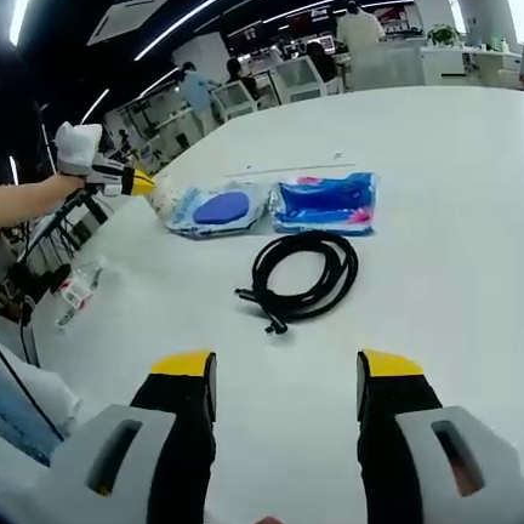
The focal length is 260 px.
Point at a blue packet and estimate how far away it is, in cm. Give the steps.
Location: (336, 206)
Endpoints: (271, 203), (374, 203)
Apparent span = 374 - 271 = 103 px
Real span ≈ 13.3 cm
Distance = focal length · real span / apparent span = 260 · 13.3 / 103 = 33.6 cm
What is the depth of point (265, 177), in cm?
46.7
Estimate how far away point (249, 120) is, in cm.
95.1
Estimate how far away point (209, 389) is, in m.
0.08
